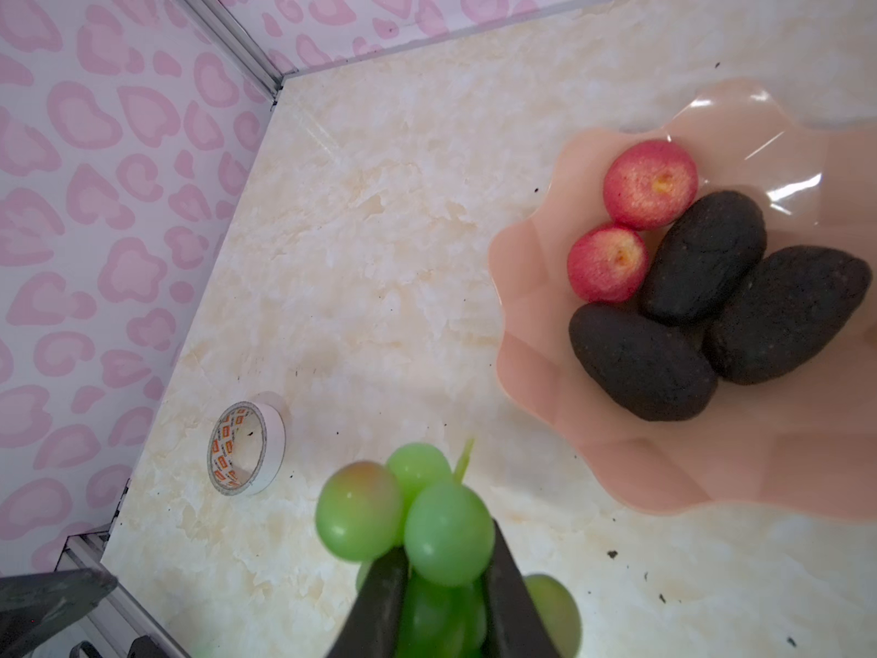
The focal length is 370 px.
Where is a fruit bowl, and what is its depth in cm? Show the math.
Position in the image: (803, 442)
Opposite edges: (722, 501), (737, 79)
Size in the image = √((737 - 722)² + (501 - 79)²) = 422 px
Real size ≈ 23.8 cm
Distance from the camera = focal length × real size / size in the image = 370 × 23.8 / 422 = 20.9 cm
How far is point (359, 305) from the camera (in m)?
0.404
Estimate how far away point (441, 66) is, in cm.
45.4
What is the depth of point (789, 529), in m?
0.217
